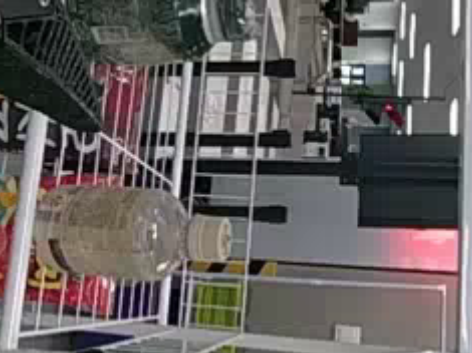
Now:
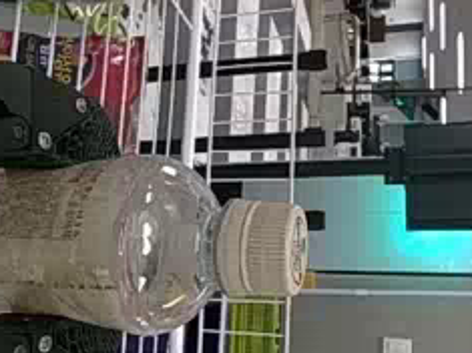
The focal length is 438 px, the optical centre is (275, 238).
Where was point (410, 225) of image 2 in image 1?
[361, 222]
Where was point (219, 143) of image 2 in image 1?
[196, 139]
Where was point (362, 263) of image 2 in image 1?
[320, 256]
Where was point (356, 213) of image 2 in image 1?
[316, 210]
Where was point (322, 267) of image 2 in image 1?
[285, 259]
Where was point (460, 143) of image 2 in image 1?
[402, 152]
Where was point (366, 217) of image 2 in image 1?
[325, 214]
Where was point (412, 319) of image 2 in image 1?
[362, 309]
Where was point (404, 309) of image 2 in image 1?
[355, 299]
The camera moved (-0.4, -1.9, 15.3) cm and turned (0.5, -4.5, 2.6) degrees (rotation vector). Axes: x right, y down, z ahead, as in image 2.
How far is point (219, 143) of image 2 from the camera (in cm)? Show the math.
Match in image 1: (196, 139)
Lens distortion: small
Corrected for the turn = (196, 139) rotated by (-0.5, 4.5, -2.6) degrees = (227, 147)
Shift in x = 227 − 219 = 8 px, too small to triangulate
Estimated depth ≈ 170.5 cm
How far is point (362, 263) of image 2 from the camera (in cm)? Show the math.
Match in image 1: (320, 256)
Lens distortion: small
Corrected for the turn = (320, 256) rotated by (-0.5, 4.5, -2.6) degrees = (356, 257)
Shift in x = 356 − 362 = -6 px, too small to triangulate
Estimated depth ≈ 201.6 cm
